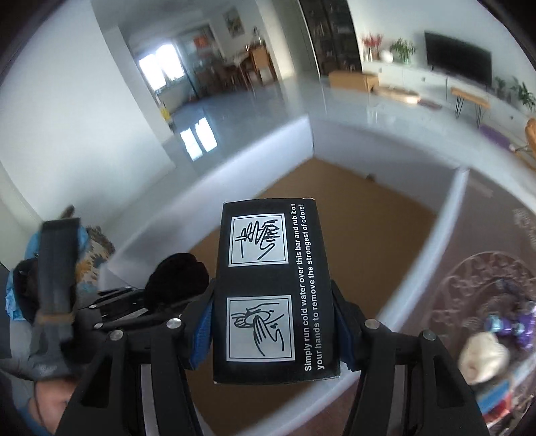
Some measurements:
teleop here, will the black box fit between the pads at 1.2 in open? No
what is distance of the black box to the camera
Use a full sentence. Measured from the camera, the black box is 4.4 in away.
